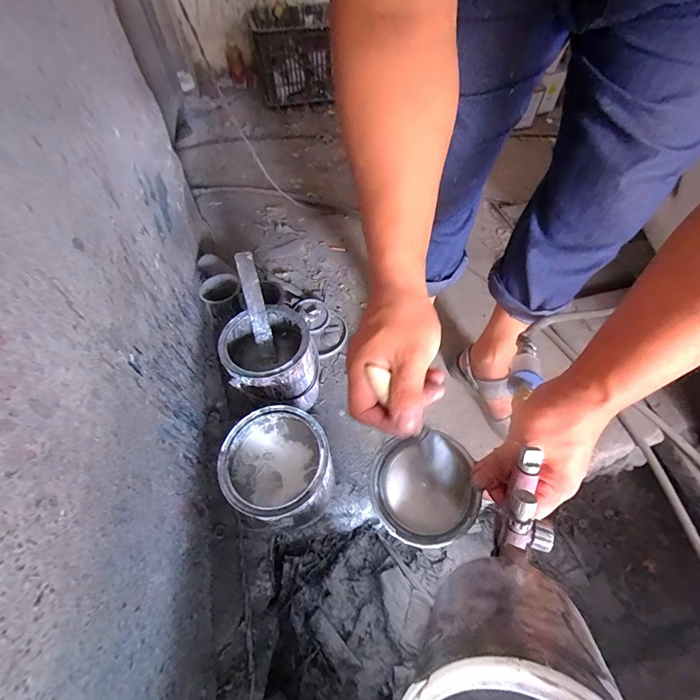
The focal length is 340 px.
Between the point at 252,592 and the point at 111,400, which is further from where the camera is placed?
the point at 252,592

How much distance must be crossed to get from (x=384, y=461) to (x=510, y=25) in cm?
46.7

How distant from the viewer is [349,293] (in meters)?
0.983

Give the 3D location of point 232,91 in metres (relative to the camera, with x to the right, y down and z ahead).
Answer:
(-0.673, -1.482, 1.971)

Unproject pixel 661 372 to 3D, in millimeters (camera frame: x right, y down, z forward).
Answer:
(224, 16, 247)

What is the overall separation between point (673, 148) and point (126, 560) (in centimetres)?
75.6

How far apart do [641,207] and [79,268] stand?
0.685 metres

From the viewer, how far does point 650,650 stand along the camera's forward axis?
70.8cm

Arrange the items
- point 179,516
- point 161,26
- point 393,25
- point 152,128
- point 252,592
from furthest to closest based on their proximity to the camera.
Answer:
point 161,26 > point 152,128 > point 252,592 > point 179,516 > point 393,25

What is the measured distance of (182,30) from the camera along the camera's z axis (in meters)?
1.709

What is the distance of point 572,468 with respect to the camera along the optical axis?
0.877 ft

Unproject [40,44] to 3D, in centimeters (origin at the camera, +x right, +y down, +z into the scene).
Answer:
(-38.2, -37.8, 42.4)

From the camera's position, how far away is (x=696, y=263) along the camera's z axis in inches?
9.23

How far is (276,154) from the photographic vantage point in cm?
143.4

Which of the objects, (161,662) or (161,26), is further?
(161,26)

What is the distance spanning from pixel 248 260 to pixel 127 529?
17.75 inches

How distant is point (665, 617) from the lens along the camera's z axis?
29.08 inches

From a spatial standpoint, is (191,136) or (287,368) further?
(191,136)

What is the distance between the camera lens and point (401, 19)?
0.240m

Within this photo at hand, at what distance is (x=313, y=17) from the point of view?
1.695m

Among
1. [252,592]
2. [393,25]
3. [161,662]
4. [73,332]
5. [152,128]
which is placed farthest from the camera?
[152,128]

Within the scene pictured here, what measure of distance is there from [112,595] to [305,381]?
411 millimetres

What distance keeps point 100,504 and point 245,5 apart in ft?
7.399
